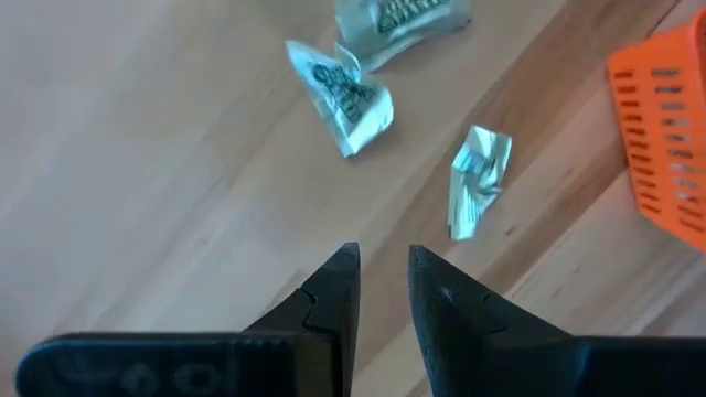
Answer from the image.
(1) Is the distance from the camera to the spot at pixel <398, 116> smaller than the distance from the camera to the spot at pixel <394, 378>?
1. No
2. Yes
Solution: 2
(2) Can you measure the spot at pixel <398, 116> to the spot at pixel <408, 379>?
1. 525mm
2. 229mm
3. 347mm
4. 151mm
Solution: 4
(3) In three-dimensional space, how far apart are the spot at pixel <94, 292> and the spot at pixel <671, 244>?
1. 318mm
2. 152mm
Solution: 1
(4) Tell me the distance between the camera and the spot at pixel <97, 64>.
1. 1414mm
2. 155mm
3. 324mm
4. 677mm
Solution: 2
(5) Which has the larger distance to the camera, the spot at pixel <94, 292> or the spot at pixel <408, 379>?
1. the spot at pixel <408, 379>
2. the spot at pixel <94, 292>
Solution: 1
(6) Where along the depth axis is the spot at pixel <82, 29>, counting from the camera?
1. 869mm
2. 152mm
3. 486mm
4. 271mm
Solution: 2
